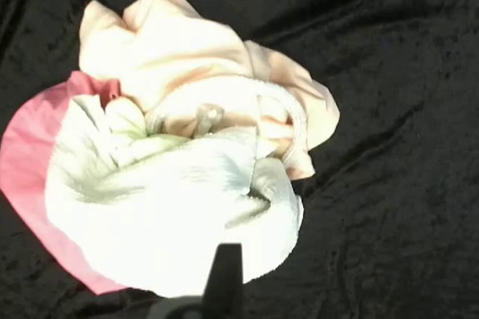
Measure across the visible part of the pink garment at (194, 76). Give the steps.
True size ≈ 25.6 cm
Edge pixels: (85, 8), (310, 148)
Size in pixels = √((310 − 85)² + (148 − 8)²) = 265 px
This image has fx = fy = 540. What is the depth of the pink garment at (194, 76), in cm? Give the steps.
Depth = focal length × true size ÷ size in pixels = 540 × 25.6 ÷ 265 = 52.2 cm
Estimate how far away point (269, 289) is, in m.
0.740
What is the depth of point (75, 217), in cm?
49.2
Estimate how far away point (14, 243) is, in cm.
67.8
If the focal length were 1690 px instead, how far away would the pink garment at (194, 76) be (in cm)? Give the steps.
Depth = focal length × true size ÷ size in pixels = 1690 × 25.6 ÷ 265 = 163.3 cm
